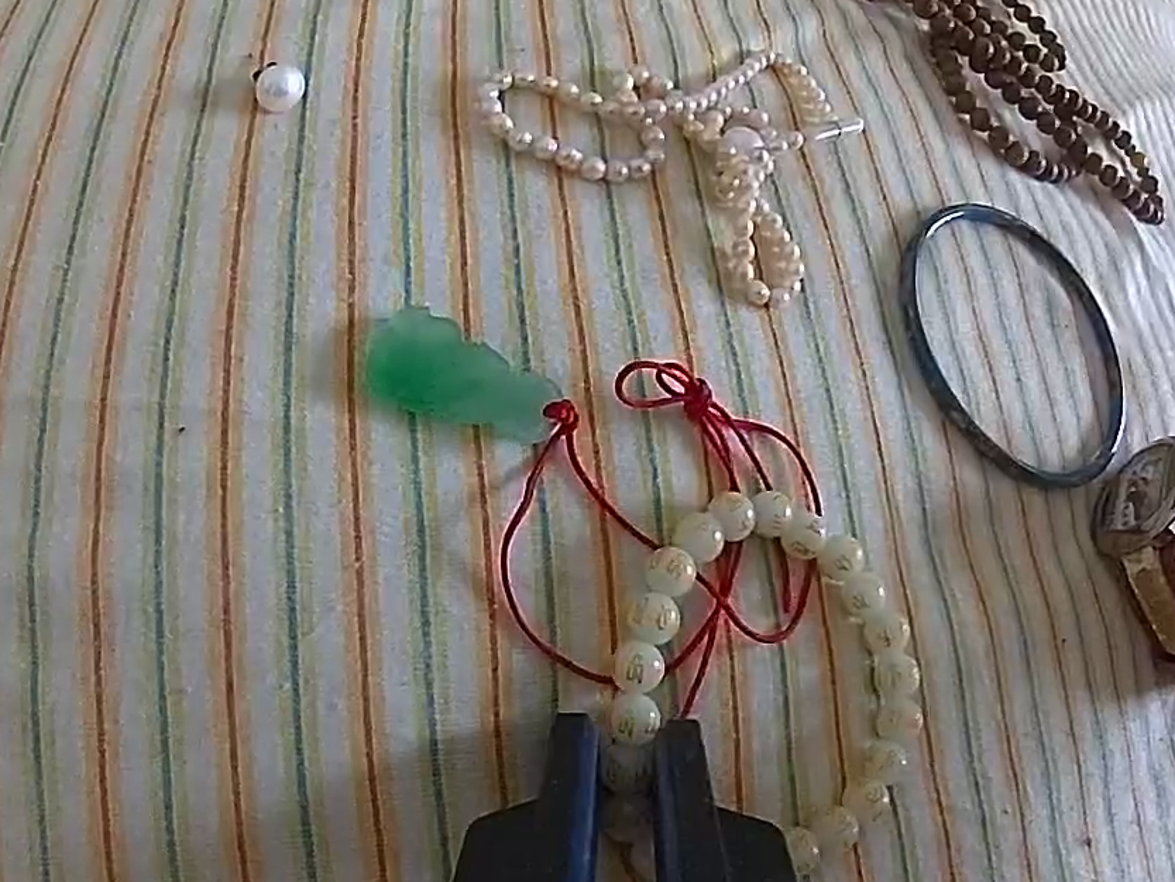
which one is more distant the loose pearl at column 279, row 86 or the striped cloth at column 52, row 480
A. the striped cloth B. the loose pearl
B
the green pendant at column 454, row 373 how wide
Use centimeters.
1.4 cm
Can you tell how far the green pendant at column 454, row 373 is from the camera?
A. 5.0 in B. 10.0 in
A
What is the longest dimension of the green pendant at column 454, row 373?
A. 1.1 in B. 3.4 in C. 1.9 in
A
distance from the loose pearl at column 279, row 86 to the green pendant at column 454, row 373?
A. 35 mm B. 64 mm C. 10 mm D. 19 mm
B
